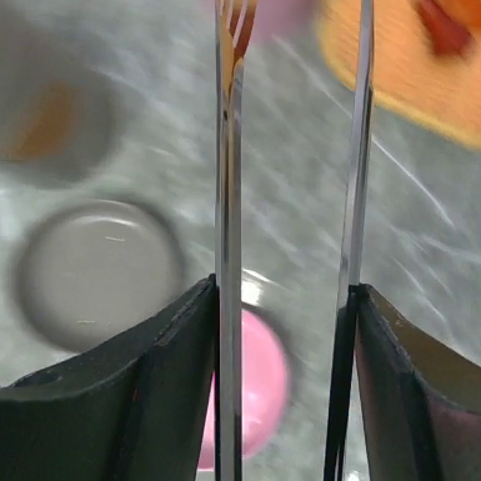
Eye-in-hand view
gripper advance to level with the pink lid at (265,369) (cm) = 6.8
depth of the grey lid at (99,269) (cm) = 36.5
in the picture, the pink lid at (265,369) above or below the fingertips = below
